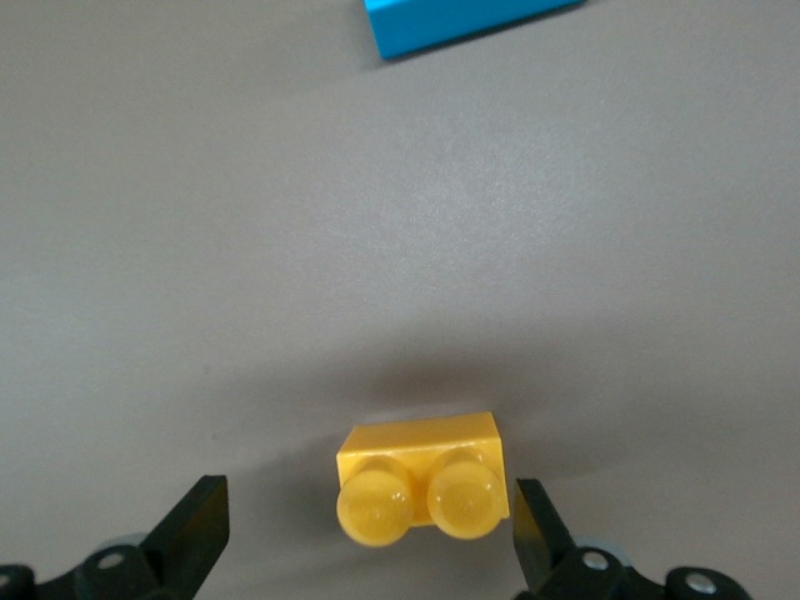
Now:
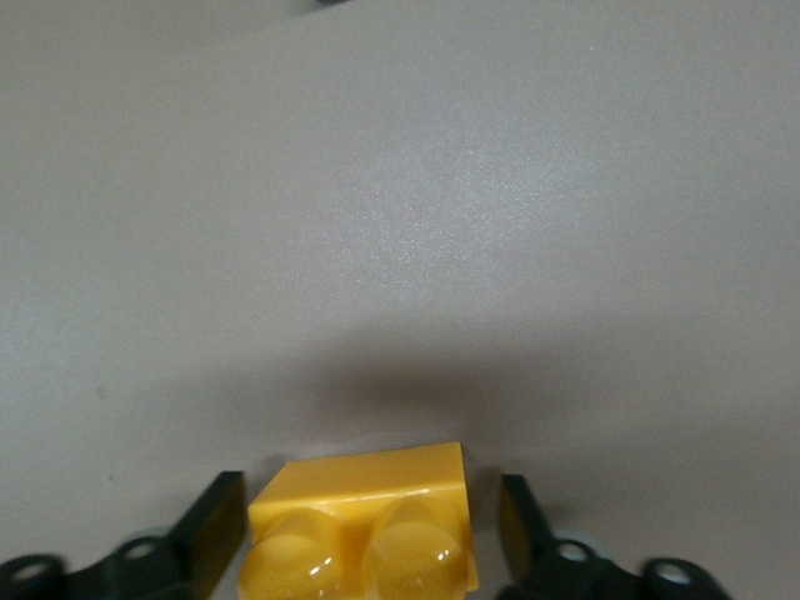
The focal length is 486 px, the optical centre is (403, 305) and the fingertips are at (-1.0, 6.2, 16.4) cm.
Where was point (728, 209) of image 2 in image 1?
[708, 231]
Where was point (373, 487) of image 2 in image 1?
[429, 441]
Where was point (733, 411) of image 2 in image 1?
[708, 390]
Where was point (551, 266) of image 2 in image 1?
[567, 275]
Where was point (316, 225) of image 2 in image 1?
[380, 239]
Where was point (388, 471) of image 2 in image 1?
[438, 431]
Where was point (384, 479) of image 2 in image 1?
[436, 436]
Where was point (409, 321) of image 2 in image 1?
[453, 317]
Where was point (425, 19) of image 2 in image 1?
[470, 75]
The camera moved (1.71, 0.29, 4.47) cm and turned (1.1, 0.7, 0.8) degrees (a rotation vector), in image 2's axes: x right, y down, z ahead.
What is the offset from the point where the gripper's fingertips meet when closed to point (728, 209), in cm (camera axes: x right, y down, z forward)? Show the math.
Same point in image 1: (708, 231)
Lens distortion: small
Corrected for the turn = (708, 231) rotated by (-1.1, -0.7, -0.8) degrees = (698, 237)
Parallax in x = 698 - 728 = -30 px
Pixels from centre = 698 - 403 = 295 px
Depth = (focal length * move right - pixels from centre * move ahead) / parallax = (486 * 1.71 - 295 * 4.47) / (-30) = (831.06 - 1318.65) / (-30) = -487.59 / (-30) = 16.3 cm
Right of the camera = (x - centre x) * depth / focal length = (728 - 403) * 16.3 / 486 = 10.9 cm
Down from the camera = (y - centre y) * depth / focal length = (209 - 305) * 16.3 / 486 = -3.2 cm
Offset = (right, down, depth) - fingertips = (10.9, -3.2, 16.3) - (-1.0, 6.2, 16.4) = (11.9, -9.4, -0.1) cm
Between the fingers? no
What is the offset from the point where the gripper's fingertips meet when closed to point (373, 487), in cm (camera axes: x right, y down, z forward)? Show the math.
Same point in image 1: (429, 441)
Lens distortion: small
Corrected for the turn = (429, 441) rotated by (-1.1, -0.7, -0.8) degrees = (425, 451)
Parallax in x = 425 - 373 = 52 px
Pixels from centre = 425 - 403 = 22 px
Depth = (focal length * move right - pixels from centre * move ahead) / parallax = (486 * 1.71 - 22 * 4.47) / 52 = (831.06 - 98.34) / 52 = 732.72 / 52 = 14.1 cm
Right of the camera = (x - centre x) * depth / focal length = (373 - 403) * 14.1 / 486 = -0.9 cm
Down from the camera = (y - centre y) * depth / focal length = (487 - 305) * 14.1 / 486 = 5.3 cm
Offset = (right, down, depth) - fingertips = (-0.9, 5.3, 14.1) - (-1.0, 6.2, 16.4) = (0.1, -0.9, -2.3) cm
Between the fingers? maybe
